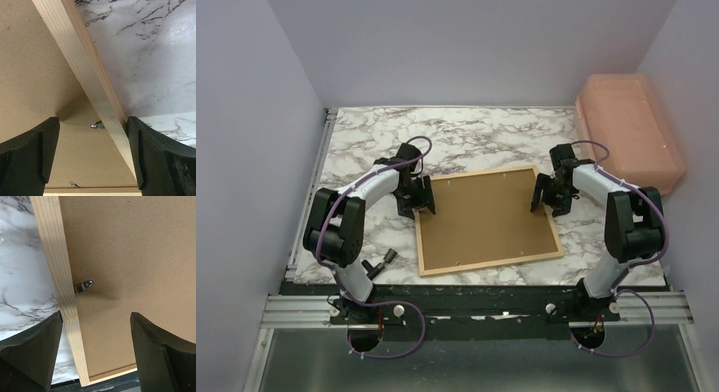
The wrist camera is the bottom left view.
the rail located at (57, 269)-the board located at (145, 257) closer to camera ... the rail
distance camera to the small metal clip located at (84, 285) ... 0.147 m
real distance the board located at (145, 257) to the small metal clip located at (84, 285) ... 0.061 m
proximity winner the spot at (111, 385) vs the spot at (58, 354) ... the spot at (58, 354)
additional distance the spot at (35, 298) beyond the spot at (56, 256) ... 0.039 m
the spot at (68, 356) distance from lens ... 0.237 m
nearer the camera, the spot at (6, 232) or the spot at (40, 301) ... the spot at (6, 232)
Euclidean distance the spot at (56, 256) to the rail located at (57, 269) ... 0.010 m
